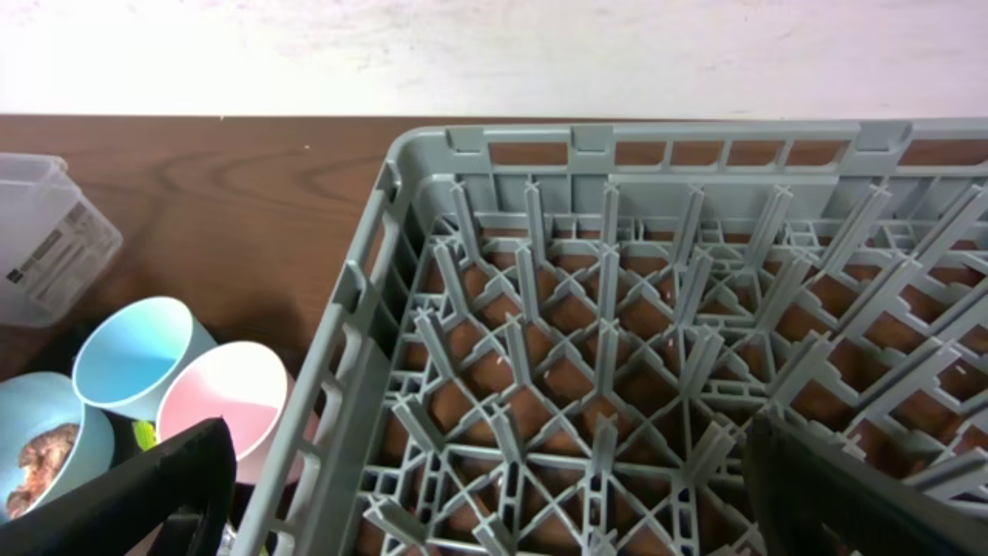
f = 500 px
From the camera's view, which way would the pink cup near x=235, y=385 have to be slid to move it away from the gripper, right or left?
left
Drag the grey rack near x=735, y=218 horizontally toward the nearest side edge of the frame. Which of its sides is at the back, right or left?
left
